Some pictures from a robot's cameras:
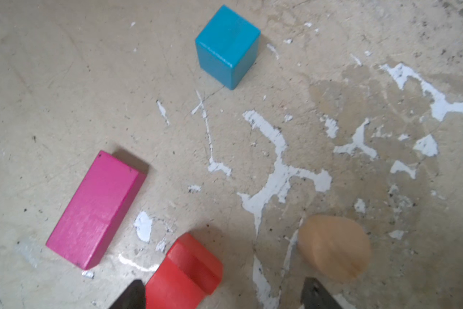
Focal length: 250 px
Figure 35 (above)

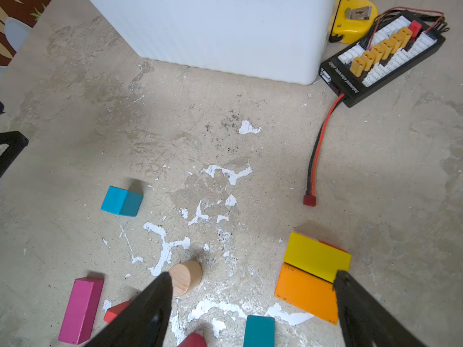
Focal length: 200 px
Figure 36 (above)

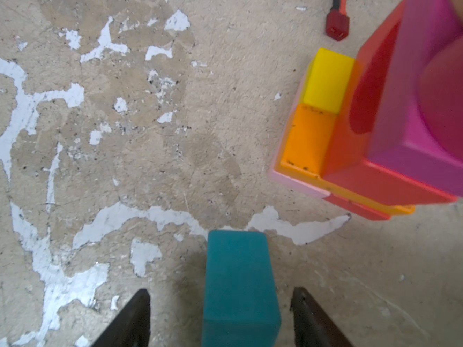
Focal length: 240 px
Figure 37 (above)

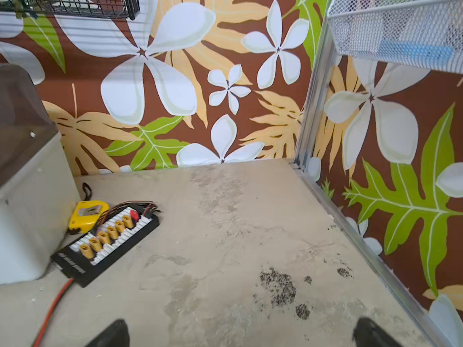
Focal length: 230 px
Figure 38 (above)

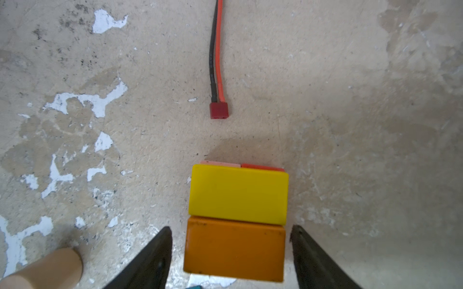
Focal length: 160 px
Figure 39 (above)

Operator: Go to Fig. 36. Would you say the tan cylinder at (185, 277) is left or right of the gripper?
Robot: Left
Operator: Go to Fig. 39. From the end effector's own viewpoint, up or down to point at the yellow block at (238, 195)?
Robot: Up
